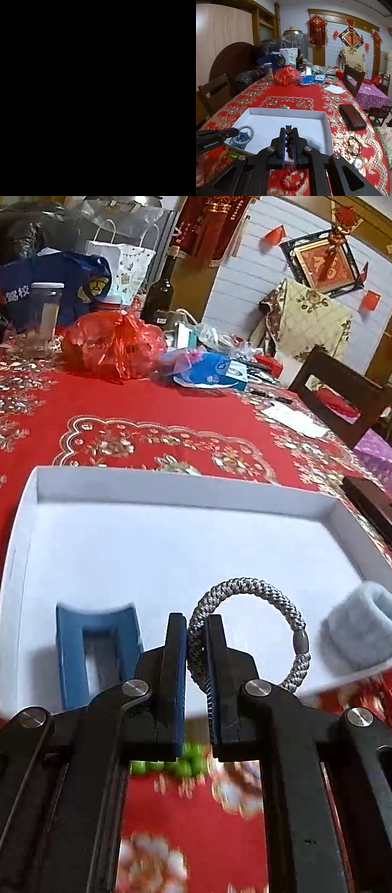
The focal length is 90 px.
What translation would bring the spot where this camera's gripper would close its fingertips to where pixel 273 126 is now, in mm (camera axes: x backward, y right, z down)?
(-204, -67, 58)

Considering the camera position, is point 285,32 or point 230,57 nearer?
point 230,57

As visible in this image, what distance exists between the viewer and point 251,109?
1.285ft

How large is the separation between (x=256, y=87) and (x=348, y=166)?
31.34 inches

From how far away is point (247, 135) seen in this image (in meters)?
0.260

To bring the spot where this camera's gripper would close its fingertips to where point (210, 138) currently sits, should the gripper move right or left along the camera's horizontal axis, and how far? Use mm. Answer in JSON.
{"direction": "left", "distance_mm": 132}

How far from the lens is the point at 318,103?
46.9cm

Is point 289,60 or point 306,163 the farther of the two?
point 289,60

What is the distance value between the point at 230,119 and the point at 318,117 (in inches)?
16.04

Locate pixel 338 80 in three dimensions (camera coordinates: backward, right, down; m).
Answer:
(-0.868, 0.459, -0.187)

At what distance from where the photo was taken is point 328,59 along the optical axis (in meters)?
2.491

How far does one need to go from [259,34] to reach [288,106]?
70.94 inches

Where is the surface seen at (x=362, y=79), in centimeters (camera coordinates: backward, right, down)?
(-56.6, 52.4, -15.5)

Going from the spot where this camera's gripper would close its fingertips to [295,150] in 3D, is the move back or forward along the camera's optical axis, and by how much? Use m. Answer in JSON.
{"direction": "back", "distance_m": 0.054}

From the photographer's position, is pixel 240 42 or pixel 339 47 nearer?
pixel 240 42

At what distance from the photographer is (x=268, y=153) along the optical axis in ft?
0.204

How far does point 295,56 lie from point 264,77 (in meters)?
0.472

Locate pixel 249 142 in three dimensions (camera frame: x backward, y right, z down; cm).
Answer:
(-25.6, -14.5, 14.6)

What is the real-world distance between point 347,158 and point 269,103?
1.435ft

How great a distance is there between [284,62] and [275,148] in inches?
37.68

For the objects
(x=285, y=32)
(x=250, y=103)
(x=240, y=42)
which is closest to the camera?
(x=250, y=103)

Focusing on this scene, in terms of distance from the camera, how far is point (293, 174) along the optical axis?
172mm

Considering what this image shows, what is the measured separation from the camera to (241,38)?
1139 mm

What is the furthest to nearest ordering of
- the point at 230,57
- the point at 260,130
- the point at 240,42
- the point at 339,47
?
the point at 339,47 > the point at 240,42 > the point at 230,57 > the point at 260,130

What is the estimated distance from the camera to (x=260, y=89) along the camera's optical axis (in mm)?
680

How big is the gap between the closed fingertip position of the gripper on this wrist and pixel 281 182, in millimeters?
152

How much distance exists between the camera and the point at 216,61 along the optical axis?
0.765 metres
